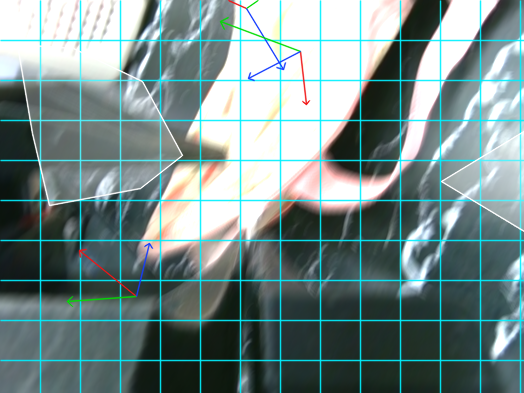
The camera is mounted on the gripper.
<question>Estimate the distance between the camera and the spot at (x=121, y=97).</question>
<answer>0.405 m</answer>
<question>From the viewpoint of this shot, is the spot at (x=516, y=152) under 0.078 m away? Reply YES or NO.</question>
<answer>NO</answer>
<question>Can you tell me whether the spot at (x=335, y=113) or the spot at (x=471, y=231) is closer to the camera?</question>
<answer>The spot at (x=335, y=113)</answer>
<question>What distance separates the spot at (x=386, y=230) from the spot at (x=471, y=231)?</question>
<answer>0.046 m</answer>
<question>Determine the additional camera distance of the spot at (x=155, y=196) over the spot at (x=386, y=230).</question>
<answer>0.148 m</answer>
